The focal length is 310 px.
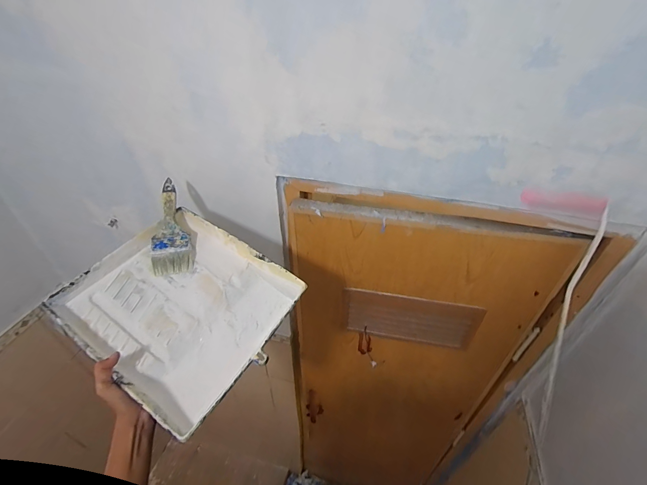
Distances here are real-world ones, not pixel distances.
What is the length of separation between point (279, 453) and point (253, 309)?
1909 millimetres

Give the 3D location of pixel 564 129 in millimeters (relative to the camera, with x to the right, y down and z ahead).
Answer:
(372, -175, 484)

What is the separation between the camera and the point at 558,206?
57.0 cm

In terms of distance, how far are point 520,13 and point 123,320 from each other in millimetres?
764

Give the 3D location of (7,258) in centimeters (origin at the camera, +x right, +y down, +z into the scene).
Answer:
(-93.8, 4.8, 93.0)

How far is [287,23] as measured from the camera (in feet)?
1.670

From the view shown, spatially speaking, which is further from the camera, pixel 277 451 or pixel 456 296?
pixel 277 451

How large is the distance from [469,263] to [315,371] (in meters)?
0.752

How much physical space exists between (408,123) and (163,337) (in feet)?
1.843

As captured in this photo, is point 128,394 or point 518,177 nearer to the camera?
point 128,394

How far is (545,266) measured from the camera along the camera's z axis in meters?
0.665

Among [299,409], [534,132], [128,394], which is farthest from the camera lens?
[299,409]

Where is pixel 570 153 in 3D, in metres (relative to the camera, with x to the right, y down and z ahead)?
(0.398, -0.144, 0.504)

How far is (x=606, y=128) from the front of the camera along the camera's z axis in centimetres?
47.0

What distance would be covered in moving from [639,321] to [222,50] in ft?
3.003

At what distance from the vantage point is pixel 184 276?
1.997 feet

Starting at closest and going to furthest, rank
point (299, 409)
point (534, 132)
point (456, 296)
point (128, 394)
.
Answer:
point (128, 394), point (534, 132), point (456, 296), point (299, 409)

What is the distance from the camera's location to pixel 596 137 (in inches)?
18.91

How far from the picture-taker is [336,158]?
0.619 meters

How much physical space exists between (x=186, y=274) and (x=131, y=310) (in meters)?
0.110

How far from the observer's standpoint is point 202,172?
2.404 ft

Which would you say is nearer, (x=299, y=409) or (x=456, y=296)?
(x=456, y=296)

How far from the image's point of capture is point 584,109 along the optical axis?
46.1cm
